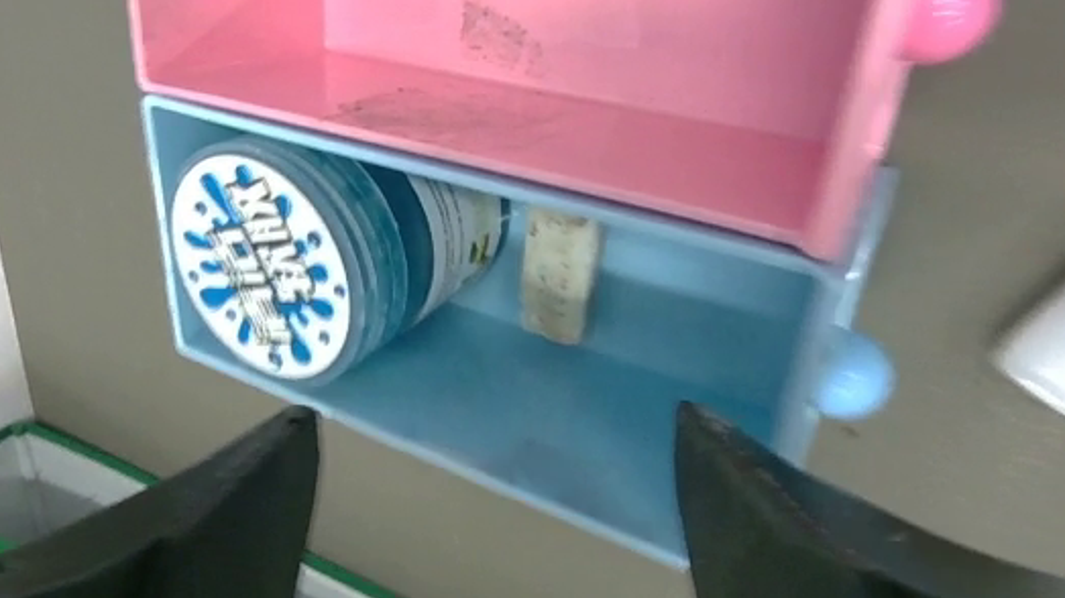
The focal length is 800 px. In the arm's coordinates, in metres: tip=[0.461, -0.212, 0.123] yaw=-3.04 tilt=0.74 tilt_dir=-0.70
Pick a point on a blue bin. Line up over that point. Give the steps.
Blue bin: at (640, 485)
Spot straight below the gripper: (663, 298)
Offset right in the picture: about 0.016 m (as if seen from straight overhead; perspective puts the point's pixel left of the landing spot)
Offset up in the picture: about -0.027 m
Picture right, in the arm's axes = (cos(yaw), sin(yaw)) = (cos(-3.04), sin(-3.04)) = (-0.995, -0.101)
Picture up, in the arm's axes = (-sin(yaw), cos(yaw)) = (0.101, -0.995)
Move = offset right * picture right + offset up * picture up = 0.016 * (-0.995, -0.101) + (-0.027) * (0.101, -0.995) = (-0.019, 0.025) m
Target = tip + move = (0.461, -0.212) + (-0.019, 0.025) = (0.442, -0.187) m
Distance to move = sqrt((-0.019)^2 + 0.025^2) = 0.031 m
Lined up before moving (within 0.02 m)? 0.031 >= 0.02, so no
